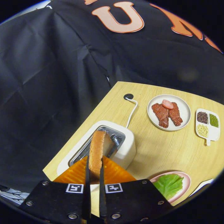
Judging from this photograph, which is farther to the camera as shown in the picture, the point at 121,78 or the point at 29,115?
the point at 121,78

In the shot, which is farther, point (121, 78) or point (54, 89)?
point (121, 78)

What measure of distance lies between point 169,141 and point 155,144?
0.193 ft

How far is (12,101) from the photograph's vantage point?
44.7cm

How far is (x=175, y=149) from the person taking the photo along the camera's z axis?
299 millimetres

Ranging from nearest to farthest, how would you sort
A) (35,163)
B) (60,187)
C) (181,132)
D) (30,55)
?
(60,187) < (181,132) < (30,55) < (35,163)

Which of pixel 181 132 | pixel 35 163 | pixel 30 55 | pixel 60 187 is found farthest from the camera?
pixel 35 163

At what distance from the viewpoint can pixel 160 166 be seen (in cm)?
27.6

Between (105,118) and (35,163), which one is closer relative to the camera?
(105,118)

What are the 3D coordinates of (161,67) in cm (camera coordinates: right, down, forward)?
(33.6, -33.3, 56.2)

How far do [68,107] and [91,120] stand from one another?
45.7 centimetres

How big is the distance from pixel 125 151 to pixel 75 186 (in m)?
0.162

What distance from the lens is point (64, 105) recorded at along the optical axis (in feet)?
2.724

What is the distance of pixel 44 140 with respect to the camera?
70.6 cm

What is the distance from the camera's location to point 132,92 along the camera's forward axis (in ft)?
1.949

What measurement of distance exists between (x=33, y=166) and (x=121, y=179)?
1.012m

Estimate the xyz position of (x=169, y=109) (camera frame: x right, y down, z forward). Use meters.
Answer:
(0.256, -0.013, 0.399)

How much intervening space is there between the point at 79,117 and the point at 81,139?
30.72 inches

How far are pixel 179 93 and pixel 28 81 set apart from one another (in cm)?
98.2

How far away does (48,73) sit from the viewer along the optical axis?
63.2 cm

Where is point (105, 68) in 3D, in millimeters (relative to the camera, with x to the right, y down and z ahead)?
(-47, -473, 899)

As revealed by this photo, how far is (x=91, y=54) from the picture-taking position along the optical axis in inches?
31.10

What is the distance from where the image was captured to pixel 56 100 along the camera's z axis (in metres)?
0.754
